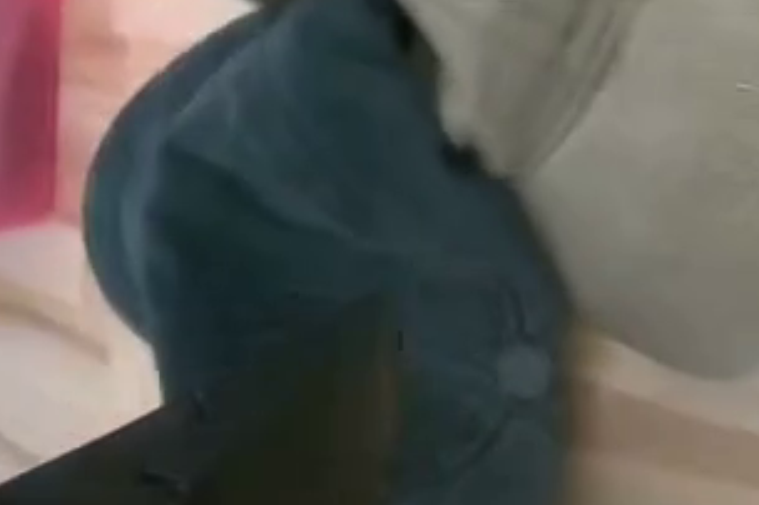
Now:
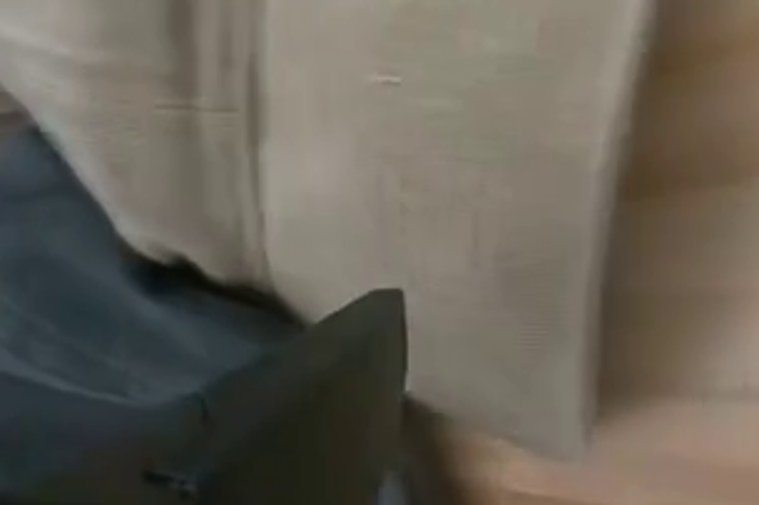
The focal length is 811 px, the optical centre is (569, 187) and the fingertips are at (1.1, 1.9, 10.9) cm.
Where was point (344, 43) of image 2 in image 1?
[713, 48]
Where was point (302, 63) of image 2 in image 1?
[666, 47]
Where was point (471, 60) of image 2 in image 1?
out of view
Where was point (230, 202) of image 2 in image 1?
[551, 119]
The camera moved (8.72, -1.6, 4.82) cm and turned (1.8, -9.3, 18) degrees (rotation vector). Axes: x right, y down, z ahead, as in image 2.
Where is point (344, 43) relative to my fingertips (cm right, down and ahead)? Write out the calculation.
Same point in image 1: (713, 48)
Lens distortion: small
Corrected for the turn = (713, 48) rotated by (-1.8, 9.3, -18) degrees = (802, 9)
Parallax in x = 802 - 344 = 458 px
Pixels from centre = 802 - 569 = 233 px
Depth = (focal length * move right - pixels from centre * move ahead) / parallax = (811 * 8.72 - 233 * 4.82) / 458 = (7071.92 - 1123.06) / 458 = 5948.86 / 458 = 13.0 cm
Right of the camera = (x - centre x) * depth / focal length = (344 - 569) * 13.0 / 811 = -3.6 cm
Down from the camera = (y - centre y) * depth / focal length = (43 - 187) * 13.0 / 811 = -2.3 cm
From the fingertips = (right, down, depth) - fingertips = (-3.6, -2.3, 13.0) - (1.1, 1.9, 10.9) = (-4.7, -4.2, 2.1) cm
Would the fingertips close on that exact spot? no
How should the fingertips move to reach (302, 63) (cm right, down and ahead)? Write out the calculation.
Same point in image 1: (666, 47)
Lens distortion: small
Corrected for the turn = (666, 47) rotated by (-1.8, 9.3, -18) degrees = (754, 25)
Parallax in x = 754 - 302 = 452 px
Pixels from centre = 754 - 569 = 185 px
Depth = (focal length * move right - pixels from centre * move ahead) / parallax = (811 * 8.72 - 185 * 4.82) / 452 = (7071.92 - 891.7) / 452 = 6180.22 / 452 = 13.7 cm
Right of the camera = (x - centre x) * depth / focal length = (302 - 569) * 13.7 / 811 = -4.5 cm
Down from the camera = (y - centre y) * depth / focal length = (63 - 187) * 13.7 / 811 = -2.1 cm
From the fingertips = (right, down, depth) - fingertips = (-4.5, -2.1, 13.7) - (1.1, 1.9, 10.9) = (-5.6, -4.0, 2.8) cm
Would the fingertips close on that exact spot? no
